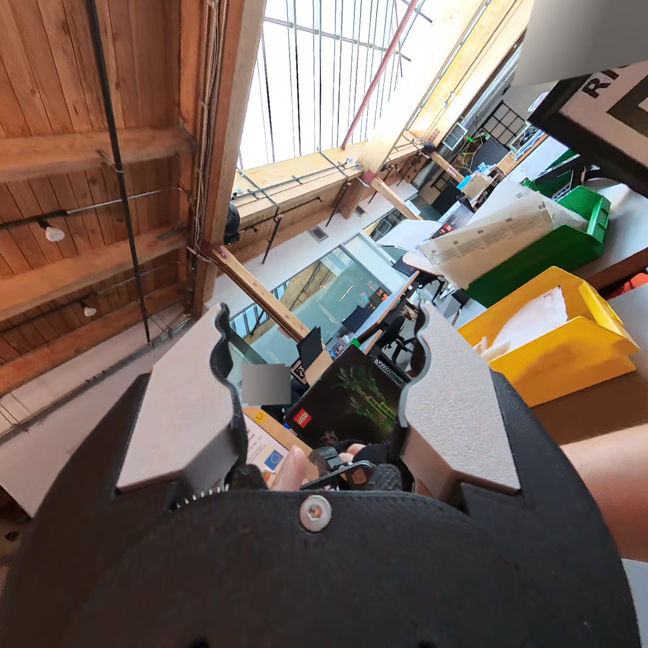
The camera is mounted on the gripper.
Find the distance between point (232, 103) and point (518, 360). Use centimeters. approx. 283.0 centimeters
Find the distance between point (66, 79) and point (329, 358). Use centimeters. approx. 265.5 centimeters
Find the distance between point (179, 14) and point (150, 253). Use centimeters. approx. 210.5 centimeters
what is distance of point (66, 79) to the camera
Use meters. approx. 1.816 meters
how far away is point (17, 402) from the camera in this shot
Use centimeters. approx. 342.2 centimeters
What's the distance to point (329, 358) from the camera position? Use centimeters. approx. 228.7 centimeters
